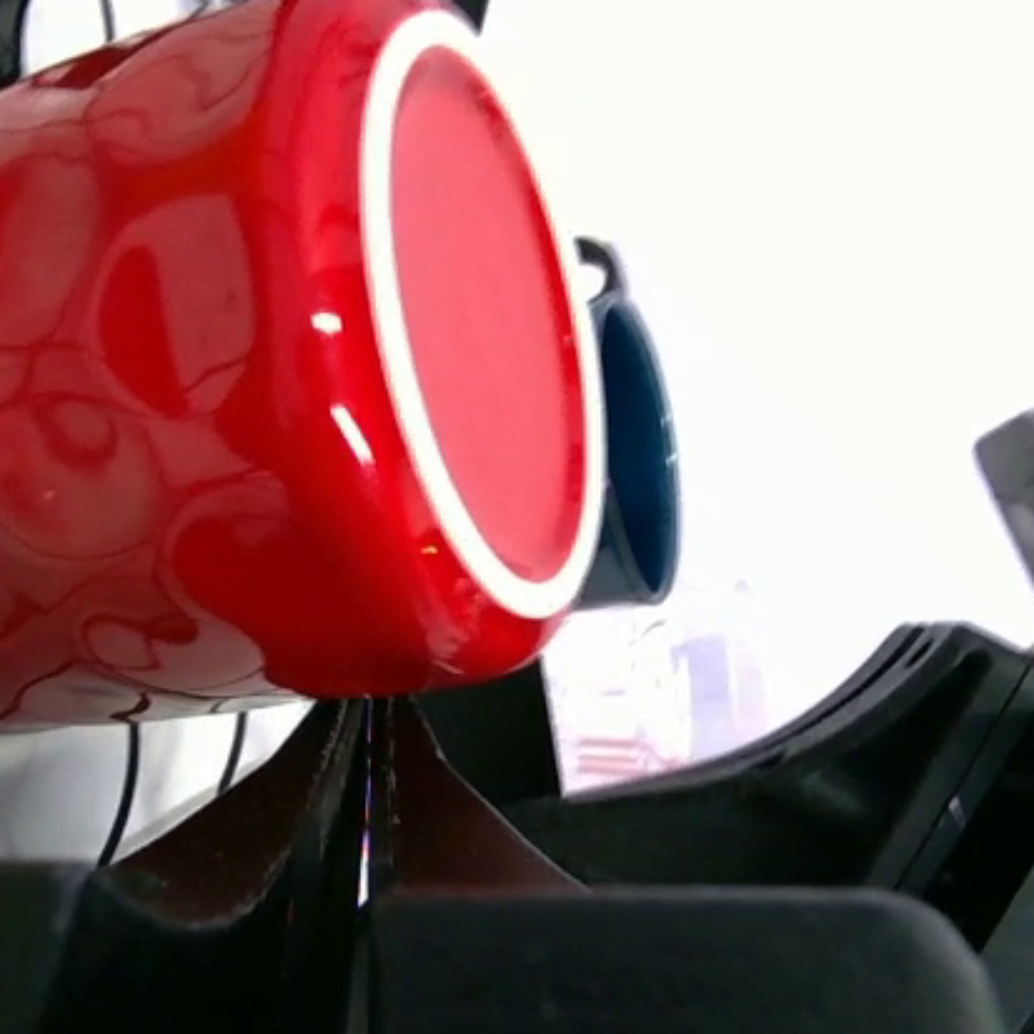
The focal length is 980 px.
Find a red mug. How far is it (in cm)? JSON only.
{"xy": [156, 389], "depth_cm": 8.8}
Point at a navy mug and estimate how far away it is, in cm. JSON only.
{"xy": [652, 539], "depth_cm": 31.3}
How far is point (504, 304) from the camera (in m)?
0.116
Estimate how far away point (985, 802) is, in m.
0.168
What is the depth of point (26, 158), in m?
0.096
